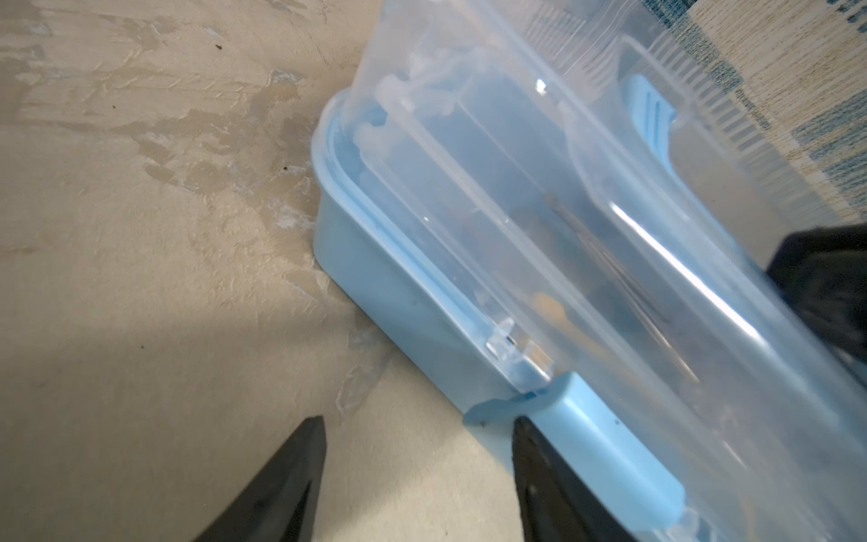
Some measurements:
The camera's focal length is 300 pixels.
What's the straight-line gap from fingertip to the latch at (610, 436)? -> Roughly 5.7 centimeters.
